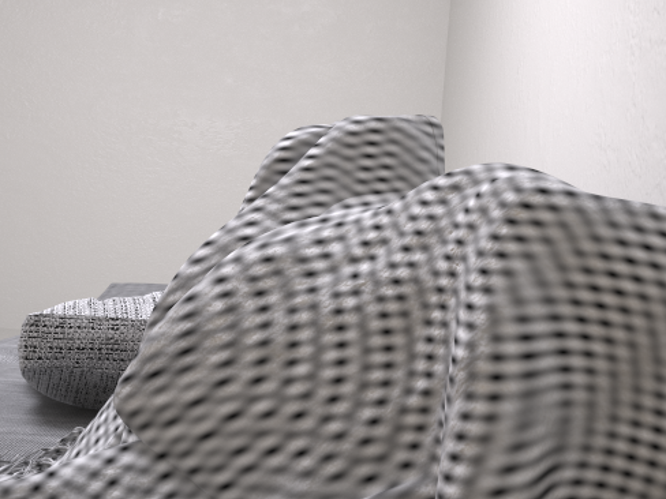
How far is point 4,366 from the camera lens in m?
2.09

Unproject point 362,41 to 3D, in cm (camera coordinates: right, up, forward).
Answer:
(17, 121, 699)

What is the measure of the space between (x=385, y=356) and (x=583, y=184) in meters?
1.36

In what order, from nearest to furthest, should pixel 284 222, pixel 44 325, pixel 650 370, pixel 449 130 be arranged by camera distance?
pixel 650 370
pixel 284 222
pixel 44 325
pixel 449 130

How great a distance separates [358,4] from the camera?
6987mm

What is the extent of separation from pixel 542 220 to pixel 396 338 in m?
0.13

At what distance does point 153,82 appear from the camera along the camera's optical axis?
7029mm

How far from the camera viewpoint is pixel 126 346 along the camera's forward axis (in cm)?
152

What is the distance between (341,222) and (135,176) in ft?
20.5

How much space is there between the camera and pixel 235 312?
2.87 feet

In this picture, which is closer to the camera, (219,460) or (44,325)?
(219,460)

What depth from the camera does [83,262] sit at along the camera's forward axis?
7059 mm

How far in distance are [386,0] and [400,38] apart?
0.24m

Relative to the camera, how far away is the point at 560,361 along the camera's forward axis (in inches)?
30.1

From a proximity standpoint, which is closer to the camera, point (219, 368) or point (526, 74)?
point (219, 368)

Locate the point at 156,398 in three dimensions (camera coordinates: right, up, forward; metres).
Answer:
(-0.13, -0.11, 0.87)

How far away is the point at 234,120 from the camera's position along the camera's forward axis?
7.02 m

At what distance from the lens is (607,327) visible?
772mm

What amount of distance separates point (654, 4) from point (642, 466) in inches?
40.3

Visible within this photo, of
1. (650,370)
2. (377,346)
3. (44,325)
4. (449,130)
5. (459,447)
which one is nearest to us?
(459,447)

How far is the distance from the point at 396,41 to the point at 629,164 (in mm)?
5369

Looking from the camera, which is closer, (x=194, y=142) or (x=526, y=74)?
(x=526, y=74)

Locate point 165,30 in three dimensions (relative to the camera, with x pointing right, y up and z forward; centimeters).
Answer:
(-97, 127, 702)
